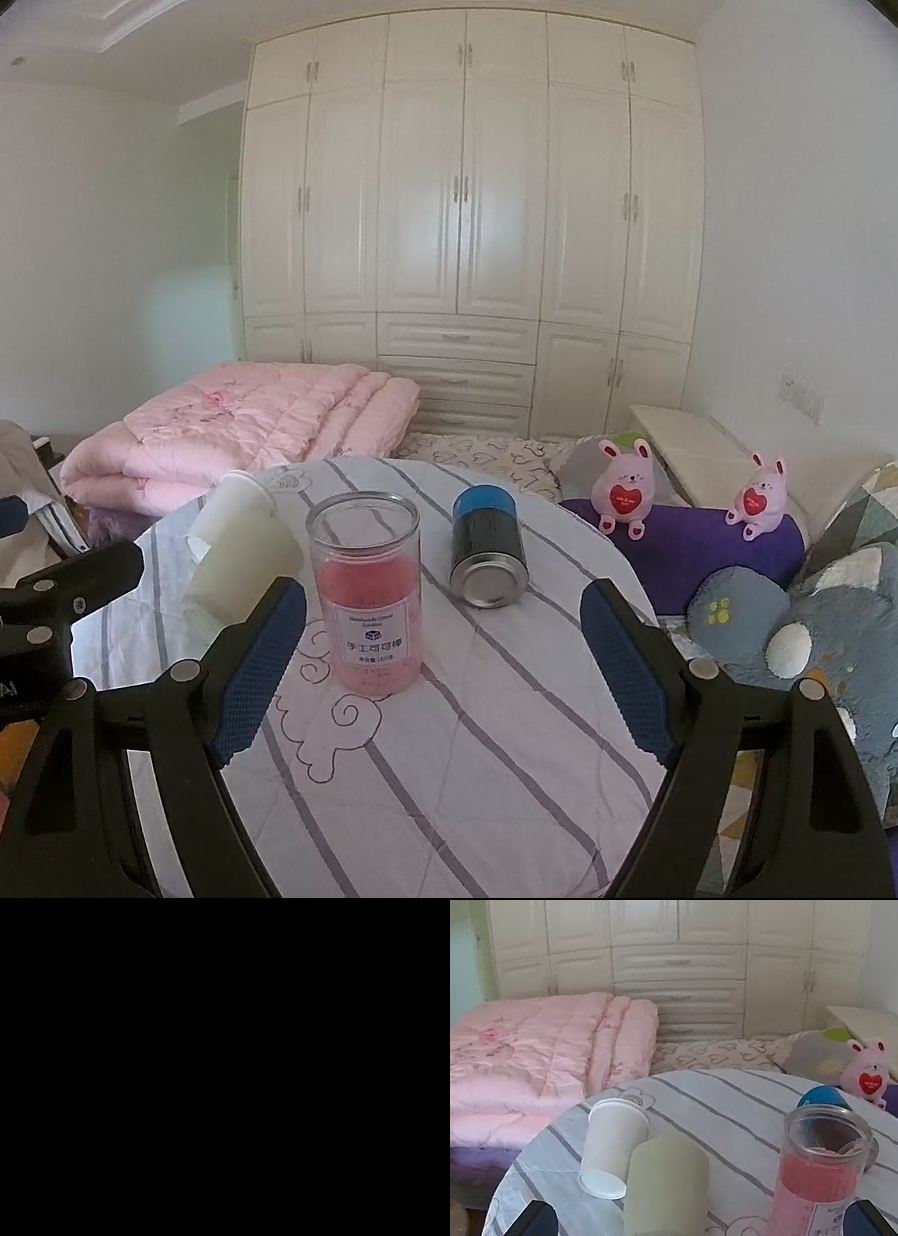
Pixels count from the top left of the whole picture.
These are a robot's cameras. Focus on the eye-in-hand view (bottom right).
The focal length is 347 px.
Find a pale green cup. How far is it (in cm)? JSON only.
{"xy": [665, 1203], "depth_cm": 26.5}
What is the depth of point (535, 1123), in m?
0.85
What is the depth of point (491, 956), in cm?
175.0
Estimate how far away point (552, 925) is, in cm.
170.0
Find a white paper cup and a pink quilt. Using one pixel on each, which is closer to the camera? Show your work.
White paper cup: at (613, 1147), depth ≈ 33.3 cm
Pink quilt: at (521, 1071), depth ≈ 89.8 cm
Comparison: 33.3 < 89.8
Answer: white paper cup
